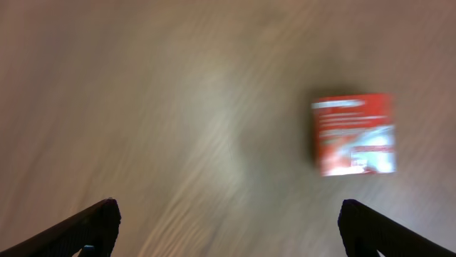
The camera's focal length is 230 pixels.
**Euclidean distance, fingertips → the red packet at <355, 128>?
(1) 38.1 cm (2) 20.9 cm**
2

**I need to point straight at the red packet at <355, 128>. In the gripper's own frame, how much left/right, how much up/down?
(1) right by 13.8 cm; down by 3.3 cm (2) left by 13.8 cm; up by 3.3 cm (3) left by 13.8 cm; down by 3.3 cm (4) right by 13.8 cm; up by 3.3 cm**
1

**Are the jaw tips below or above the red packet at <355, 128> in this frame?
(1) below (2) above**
1

